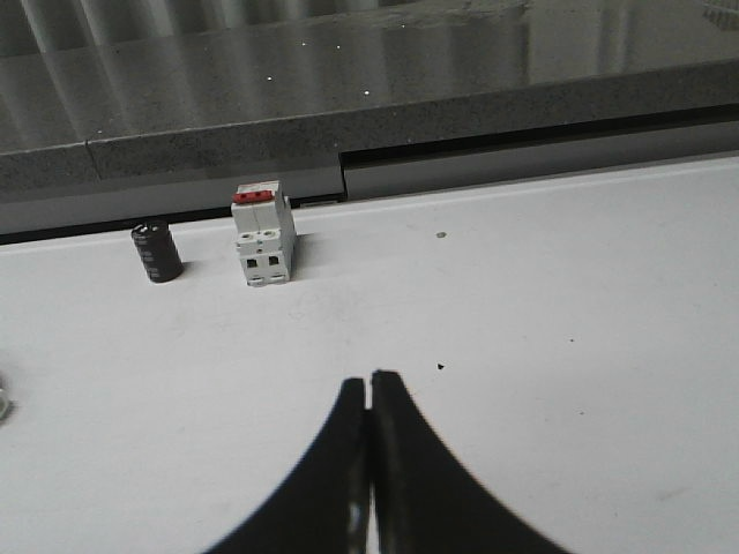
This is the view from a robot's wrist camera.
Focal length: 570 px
Which sits closer to the camera, the surface at (51, 161) or the surface at (734, 239), in this frame? Answer: From the camera's viewpoint, the closer of the surface at (51, 161) and the surface at (734, 239) is the surface at (734, 239).
depth of the surface at (326, 469) Answer: From the viewpoint of this photo, the surface at (326, 469) is 0.079 metres away.
The surface at (327, 110): less than 0.33 metres from camera? (yes/no) Answer: no
Would you say the surface at (513, 255) is behind the surface at (306, 515), depth-wise, from the camera's view? (yes/no) Answer: yes
Along the viewing direction, how far away is the surface at (392, 253)? Answer: The distance from the camera to the surface at (392, 253) is 0.484 metres.
Roughly how far is the surface at (327, 110) from the surface at (51, 161) in the actual scene? Answer: The surface at (327, 110) and the surface at (51, 161) are 0.261 metres apart.
Find the distance between the surface at (734, 239) and the surface at (513, 255). Answer: A straight line from the surface at (734, 239) to the surface at (513, 255) would be 0.165 metres long.
